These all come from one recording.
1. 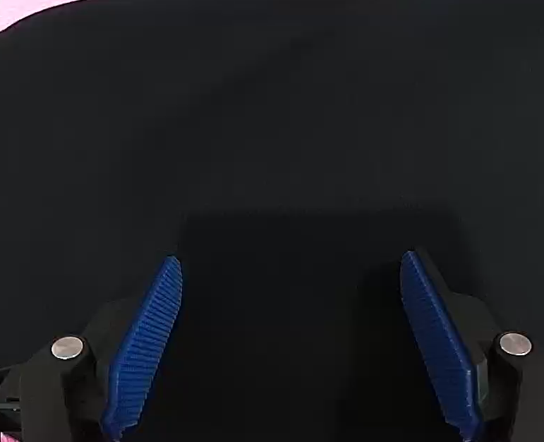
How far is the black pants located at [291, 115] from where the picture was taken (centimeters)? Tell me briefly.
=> The camera is 15.0 cm from the black pants located at [291, 115].
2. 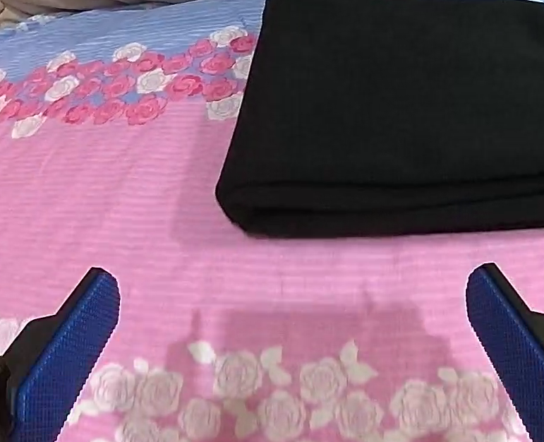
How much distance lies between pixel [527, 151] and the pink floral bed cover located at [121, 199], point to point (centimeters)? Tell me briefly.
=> About 24.4 cm, straight-line.
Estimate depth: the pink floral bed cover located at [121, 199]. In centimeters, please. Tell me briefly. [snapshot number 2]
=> 27.9 cm from the camera.
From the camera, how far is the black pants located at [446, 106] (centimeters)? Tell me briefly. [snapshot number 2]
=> I'd estimate 22.0 cm.
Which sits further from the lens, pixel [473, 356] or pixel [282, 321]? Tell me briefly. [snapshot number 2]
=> Probably pixel [282, 321].
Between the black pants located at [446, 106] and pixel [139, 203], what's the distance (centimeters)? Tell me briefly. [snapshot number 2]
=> 19.4 cm
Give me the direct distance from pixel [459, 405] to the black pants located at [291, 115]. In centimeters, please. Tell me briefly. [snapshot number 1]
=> Roughly 11.1 cm in a straight line.
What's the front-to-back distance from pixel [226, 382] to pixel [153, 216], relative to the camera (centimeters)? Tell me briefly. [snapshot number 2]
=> Pixel [153, 216] sits 7.0 cm further back.
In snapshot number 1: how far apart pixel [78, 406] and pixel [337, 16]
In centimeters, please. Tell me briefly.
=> Close to 16.1 cm.
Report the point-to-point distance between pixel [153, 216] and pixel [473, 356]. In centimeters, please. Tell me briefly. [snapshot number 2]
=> The distance is about 19.6 cm.
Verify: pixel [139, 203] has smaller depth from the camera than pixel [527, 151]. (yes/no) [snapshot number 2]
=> no
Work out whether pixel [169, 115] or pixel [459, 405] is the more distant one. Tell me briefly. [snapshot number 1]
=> The more distant is pixel [169, 115].
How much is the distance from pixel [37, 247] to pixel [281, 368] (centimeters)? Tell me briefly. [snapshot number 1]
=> roughly 10.1 cm
